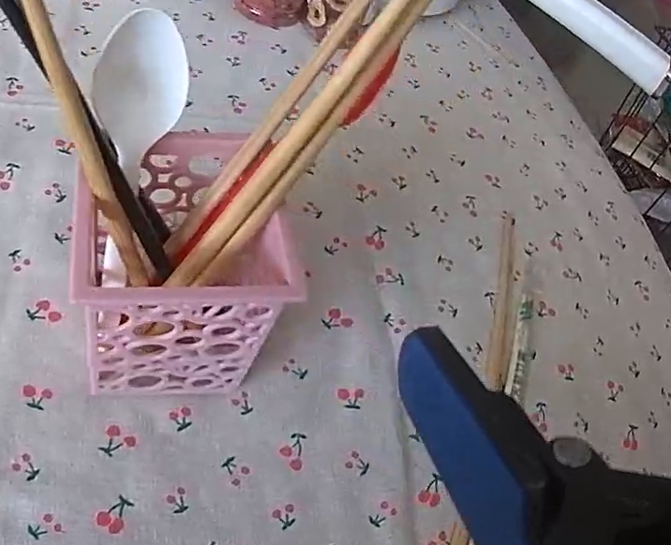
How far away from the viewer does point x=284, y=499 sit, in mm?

About 249 mm

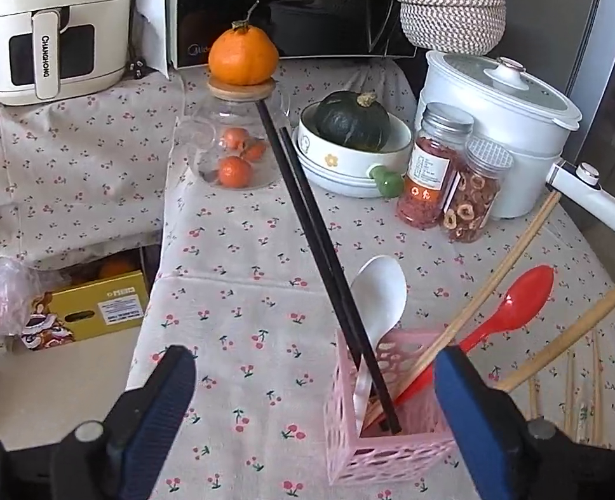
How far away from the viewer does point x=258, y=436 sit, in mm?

About 265 mm

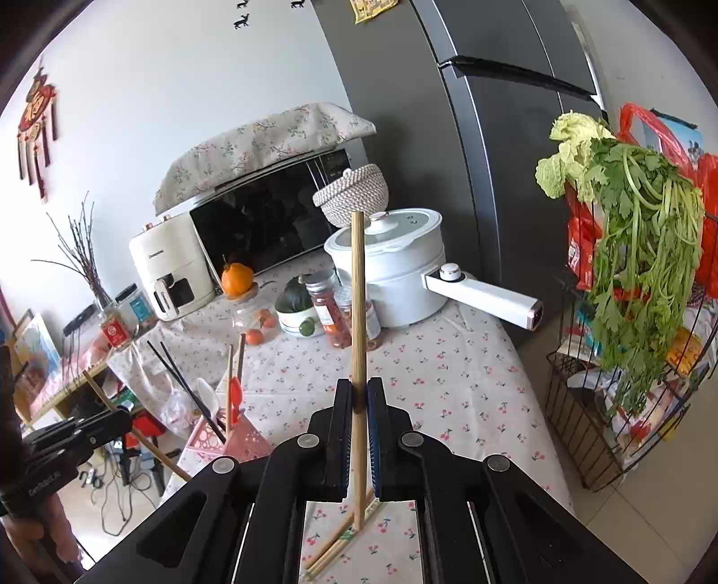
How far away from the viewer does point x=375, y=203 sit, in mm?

About 552 mm

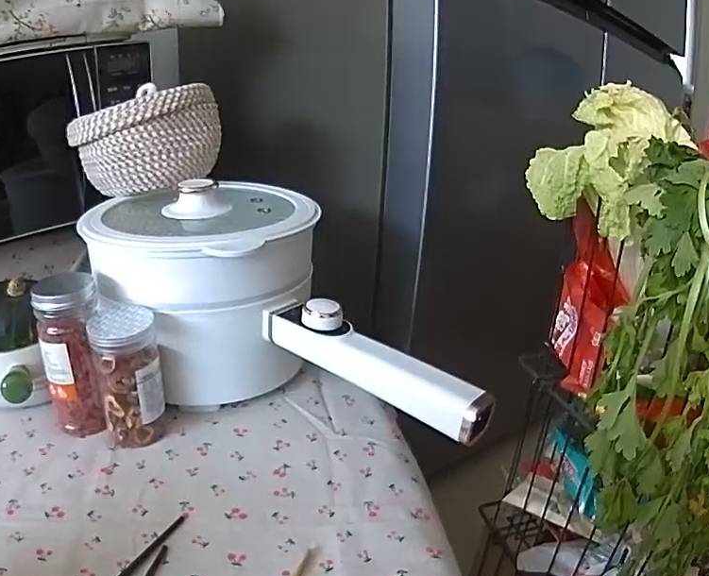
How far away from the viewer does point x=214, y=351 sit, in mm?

About 509 mm

